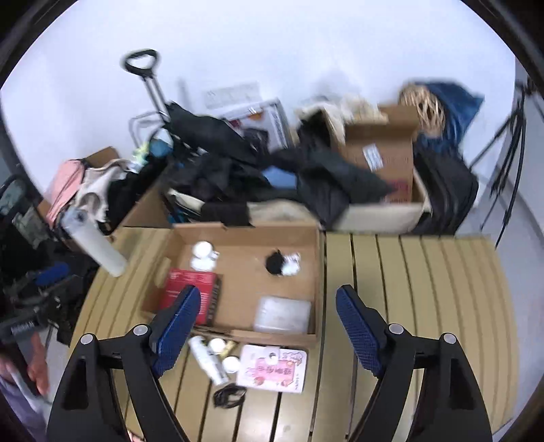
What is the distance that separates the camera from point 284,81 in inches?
25.47

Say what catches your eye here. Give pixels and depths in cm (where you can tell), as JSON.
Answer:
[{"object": "open cardboard box", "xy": [251, 272], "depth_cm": 40.1}, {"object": "clear plastic case", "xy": [282, 315]}, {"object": "black cable", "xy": [229, 396]}, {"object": "slatted tan table", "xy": [424, 289], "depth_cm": 31.1}, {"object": "trolley handle", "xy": [141, 65]}, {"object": "pink packet", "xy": [272, 369], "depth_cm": 26.6}]

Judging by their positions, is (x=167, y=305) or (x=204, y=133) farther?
(x=204, y=133)

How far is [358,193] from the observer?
0.392m

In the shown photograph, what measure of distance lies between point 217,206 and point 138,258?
0.866 ft

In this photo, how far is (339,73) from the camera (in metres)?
0.574

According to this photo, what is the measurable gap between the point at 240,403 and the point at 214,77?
39.49 inches

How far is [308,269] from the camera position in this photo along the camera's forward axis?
1.266 ft

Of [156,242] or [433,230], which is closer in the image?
[433,230]

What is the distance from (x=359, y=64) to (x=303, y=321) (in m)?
0.819

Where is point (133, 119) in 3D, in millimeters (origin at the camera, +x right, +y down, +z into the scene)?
(-699, -573, 796)

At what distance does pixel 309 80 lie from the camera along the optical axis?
622mm

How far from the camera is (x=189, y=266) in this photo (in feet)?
1.419

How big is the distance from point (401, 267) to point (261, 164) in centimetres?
55.0

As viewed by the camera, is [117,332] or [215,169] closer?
[117,332]

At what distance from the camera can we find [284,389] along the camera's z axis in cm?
24.5

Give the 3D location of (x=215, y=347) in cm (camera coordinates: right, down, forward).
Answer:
(-9.0, 19.6, 30.2)

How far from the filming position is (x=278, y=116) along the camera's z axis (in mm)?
690
